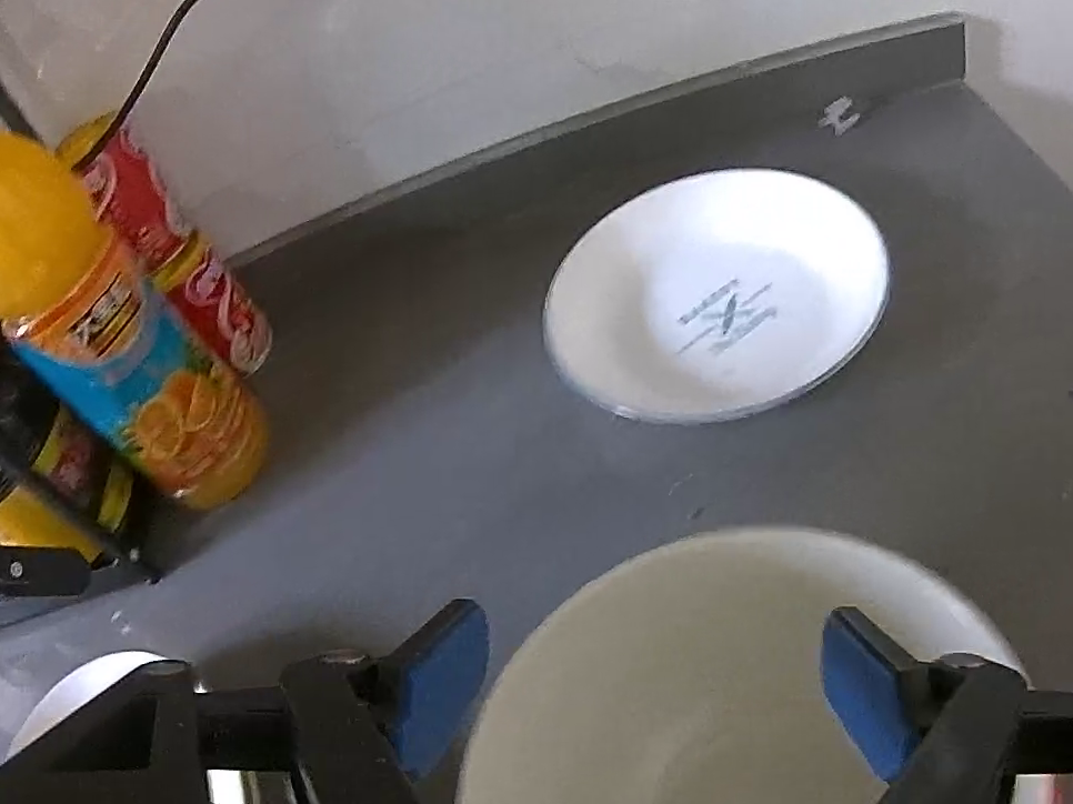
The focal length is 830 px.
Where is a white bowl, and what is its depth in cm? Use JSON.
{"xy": [724, 290], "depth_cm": 43.9}
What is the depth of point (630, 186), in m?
0.521
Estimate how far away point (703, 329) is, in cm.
42.7
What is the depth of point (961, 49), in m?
0.503
